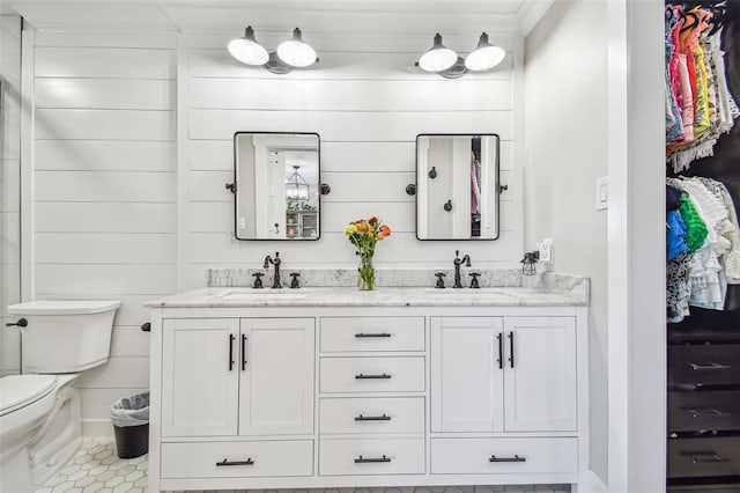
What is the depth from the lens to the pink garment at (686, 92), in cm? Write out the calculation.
Edge pixels: (683, 53), (690, 141)
Actual size parallel to the image plane: about 32.2 cm
Size in pixels = sqrt((690 - 683)^2 + (141 - 53)^2) = 88 px
Focal length: about 330 px
Depth = focal length * actual size / size in pixels = 330 * 32.2 / 88 = 120.8 cm
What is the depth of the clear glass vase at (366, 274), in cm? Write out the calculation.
Edge pixels: (365, 254), (367, 290)
Actual size parallel to the image plane: about 20.0 cm
Size in pixels = sqrt((367 - 365)^2 + (290 - 254)^2) = 36 px
Depth = focal length * actual size / size in pixels = 330 * 20.0 / 36 = 183.3 cm
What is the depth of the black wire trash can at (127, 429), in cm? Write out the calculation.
Edge pixels: (129, 395), (129, 459)
Actual size parallel to the image plane: about 33.1 cm
Size in pixels = 459 - 395 = 64 px
Depth = focal length * actual size / size in pixels = 330 * 33.1 / 64 = 170.7 cm
